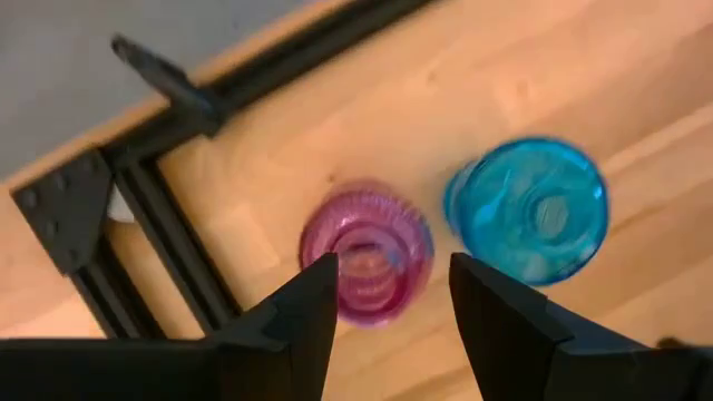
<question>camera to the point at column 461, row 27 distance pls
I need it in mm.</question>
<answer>232</answer>
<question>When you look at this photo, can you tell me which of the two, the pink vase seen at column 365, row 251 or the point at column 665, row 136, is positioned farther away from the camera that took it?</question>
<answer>point at column 665, row 136</answer>
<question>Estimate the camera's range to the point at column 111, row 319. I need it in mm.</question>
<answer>223</answer>
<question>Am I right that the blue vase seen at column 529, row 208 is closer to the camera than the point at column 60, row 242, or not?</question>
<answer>yes</answer>
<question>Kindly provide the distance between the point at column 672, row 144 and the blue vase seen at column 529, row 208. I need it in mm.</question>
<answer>166</answer>
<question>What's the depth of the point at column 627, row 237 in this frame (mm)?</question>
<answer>241</answer>
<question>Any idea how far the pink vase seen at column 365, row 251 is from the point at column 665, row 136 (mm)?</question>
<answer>233</answer>
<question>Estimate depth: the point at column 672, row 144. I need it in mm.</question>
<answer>237</answer>
